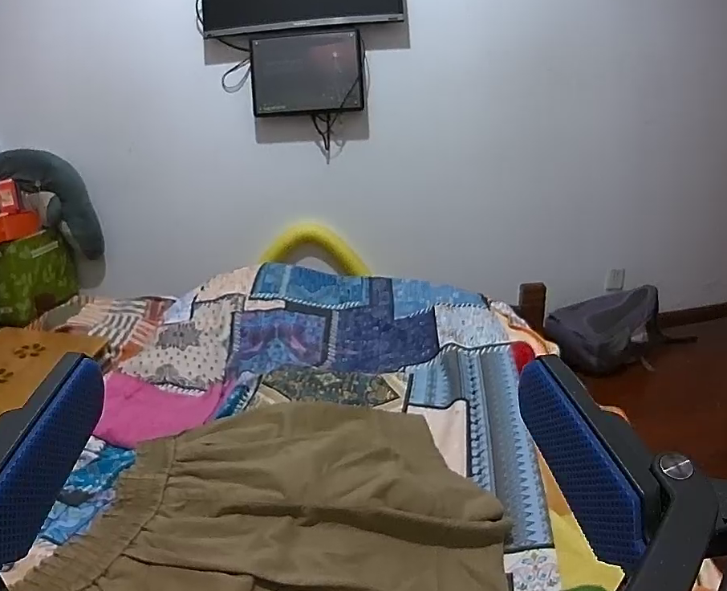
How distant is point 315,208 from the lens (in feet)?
6.01

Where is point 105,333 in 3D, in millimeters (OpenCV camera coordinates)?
(-652, 115, 1149)

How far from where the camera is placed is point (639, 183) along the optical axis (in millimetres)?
1802

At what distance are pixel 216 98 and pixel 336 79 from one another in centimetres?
47.0

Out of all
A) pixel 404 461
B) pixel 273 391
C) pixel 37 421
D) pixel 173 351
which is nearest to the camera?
pixel 37 421

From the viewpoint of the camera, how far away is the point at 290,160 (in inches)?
69.68

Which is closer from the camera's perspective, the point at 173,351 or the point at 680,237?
the point at 173,351

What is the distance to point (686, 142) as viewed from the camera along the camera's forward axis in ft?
5.70

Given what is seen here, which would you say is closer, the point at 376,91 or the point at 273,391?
the point at 273,391

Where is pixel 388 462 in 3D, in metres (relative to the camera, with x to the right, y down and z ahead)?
(0.031, 0.188, 0.536)

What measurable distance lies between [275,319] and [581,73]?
1.51 meters

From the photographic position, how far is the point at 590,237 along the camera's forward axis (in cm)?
187.9

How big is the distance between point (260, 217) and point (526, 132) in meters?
1.07

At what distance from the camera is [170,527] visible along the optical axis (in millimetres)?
383

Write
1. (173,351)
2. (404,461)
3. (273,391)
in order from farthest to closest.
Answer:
(173,351)
(273,391)
(404,461)

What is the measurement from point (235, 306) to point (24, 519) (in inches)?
38.02

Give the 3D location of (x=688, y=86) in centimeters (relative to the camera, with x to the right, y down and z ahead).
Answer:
(143.0, -81.3, 165.5)

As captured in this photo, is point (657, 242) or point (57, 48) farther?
point (657, 242)

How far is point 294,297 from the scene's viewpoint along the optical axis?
1.05 meters

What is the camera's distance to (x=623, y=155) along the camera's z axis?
1.76 m

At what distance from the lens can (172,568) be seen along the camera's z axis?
1.064 feet

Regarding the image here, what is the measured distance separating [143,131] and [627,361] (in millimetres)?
2058

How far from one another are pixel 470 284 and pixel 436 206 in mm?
344
